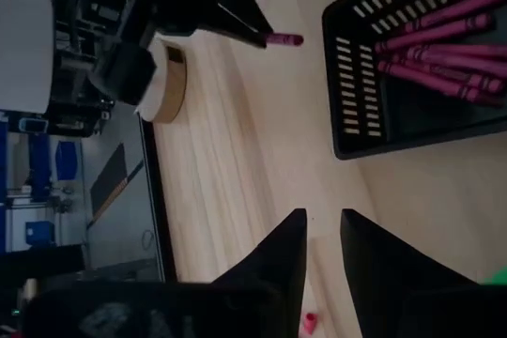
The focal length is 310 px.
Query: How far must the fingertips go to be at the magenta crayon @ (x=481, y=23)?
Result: 17.4 cm
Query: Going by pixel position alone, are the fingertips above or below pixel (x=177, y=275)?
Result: Above
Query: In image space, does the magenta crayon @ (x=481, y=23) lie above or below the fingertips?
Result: Above
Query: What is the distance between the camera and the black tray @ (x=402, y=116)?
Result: 23.1 cm
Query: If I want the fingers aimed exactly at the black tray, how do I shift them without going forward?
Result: Right 6.8 cm; up 1.6 cm
